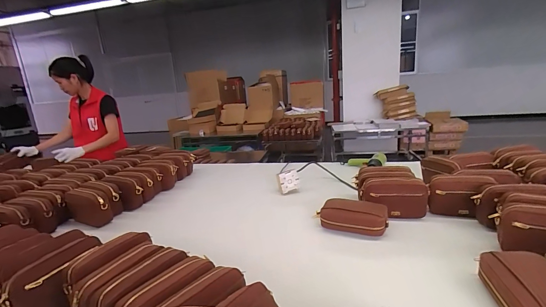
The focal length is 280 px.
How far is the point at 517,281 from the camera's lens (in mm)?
538

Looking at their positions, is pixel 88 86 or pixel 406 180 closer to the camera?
pixel 406 180

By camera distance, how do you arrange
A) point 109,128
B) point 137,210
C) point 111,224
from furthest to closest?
1. point 109,128
2. point 137,210
3. point 111,224

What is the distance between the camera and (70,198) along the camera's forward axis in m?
1.014

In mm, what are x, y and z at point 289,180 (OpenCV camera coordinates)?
(69, 111, 1167)

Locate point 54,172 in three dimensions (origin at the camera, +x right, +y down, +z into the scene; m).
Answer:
(-0.973, 0.083, 1.267)

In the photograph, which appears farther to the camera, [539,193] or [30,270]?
[539,193]

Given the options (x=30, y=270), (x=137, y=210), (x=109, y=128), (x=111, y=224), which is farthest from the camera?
(x=109, y=128)

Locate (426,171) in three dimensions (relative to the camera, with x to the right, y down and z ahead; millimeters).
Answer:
(604, 72, 1119)

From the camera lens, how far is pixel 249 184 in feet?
4.314

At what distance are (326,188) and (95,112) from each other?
1.518 metres

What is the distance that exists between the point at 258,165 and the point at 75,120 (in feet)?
4.120

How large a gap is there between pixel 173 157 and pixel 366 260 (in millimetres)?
1074

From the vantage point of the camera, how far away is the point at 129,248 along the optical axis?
65.3 centimetres

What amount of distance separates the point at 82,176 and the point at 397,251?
1.221 metres

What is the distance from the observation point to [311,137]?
2935 mm

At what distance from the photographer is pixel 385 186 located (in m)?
0.889

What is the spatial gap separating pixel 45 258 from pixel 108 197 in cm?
39.4

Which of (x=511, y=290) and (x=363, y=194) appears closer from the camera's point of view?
(x=511, y=290)

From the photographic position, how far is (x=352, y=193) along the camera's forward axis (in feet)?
3.708

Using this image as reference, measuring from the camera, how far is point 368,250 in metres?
0.758

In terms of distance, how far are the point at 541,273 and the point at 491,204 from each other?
10.82 inches

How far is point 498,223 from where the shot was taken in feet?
2.342
